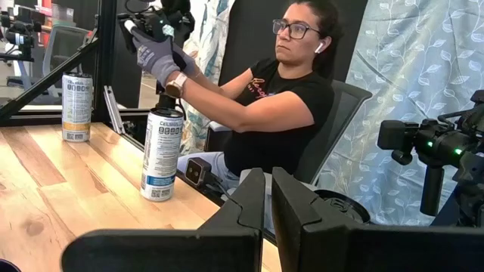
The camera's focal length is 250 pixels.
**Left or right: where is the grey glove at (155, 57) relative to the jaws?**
left

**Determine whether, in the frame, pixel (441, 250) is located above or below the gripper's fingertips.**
below

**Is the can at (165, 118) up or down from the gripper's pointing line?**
down

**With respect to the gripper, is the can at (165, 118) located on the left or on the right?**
left

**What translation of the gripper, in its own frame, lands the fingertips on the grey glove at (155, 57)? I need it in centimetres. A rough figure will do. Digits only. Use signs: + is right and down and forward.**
-18, -4, 38

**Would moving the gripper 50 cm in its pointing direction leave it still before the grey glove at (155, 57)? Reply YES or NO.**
NO

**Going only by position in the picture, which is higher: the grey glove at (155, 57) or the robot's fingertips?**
the grey glove at (155, 57)

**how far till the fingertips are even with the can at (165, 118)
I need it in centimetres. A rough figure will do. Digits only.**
28

